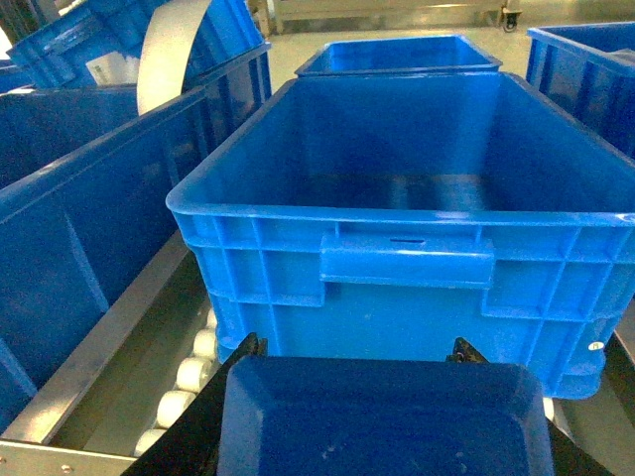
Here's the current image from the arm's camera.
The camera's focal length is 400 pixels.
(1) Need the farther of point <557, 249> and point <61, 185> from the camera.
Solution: Point <61, 185>
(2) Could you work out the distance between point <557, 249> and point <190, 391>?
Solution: 30.6 centimeters
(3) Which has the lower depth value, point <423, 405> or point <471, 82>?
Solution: Point <423, 405>
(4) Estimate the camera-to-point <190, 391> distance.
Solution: 35.1 centimeters
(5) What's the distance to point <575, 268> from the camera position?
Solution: 23.6 centimeters
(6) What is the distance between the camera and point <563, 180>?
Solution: 36.5 centimeters
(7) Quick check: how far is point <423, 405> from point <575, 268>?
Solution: 22.0 centimeters
